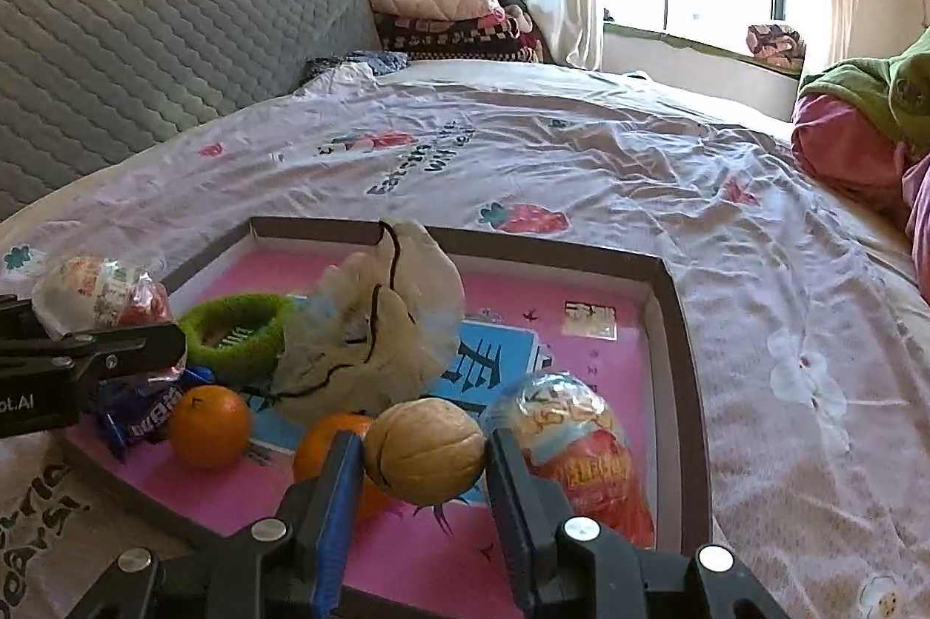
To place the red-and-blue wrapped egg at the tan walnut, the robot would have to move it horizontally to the left in the image.
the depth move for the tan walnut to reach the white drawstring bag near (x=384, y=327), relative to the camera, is farther
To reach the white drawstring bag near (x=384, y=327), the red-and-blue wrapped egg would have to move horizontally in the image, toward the left.
